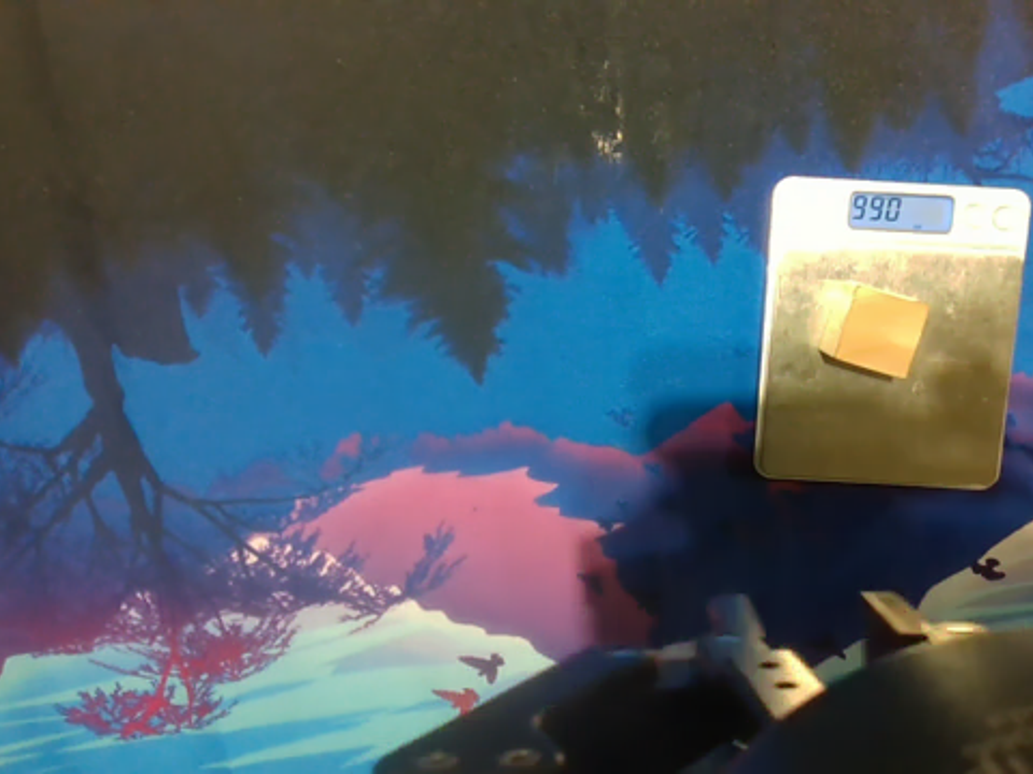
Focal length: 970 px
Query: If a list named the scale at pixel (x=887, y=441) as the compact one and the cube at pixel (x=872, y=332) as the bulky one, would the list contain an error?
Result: yes
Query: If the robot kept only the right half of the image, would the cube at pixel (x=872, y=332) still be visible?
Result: yes
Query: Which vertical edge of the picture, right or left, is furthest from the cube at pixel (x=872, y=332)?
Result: left
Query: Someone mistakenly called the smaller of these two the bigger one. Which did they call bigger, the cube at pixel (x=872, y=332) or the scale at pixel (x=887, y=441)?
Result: the cube
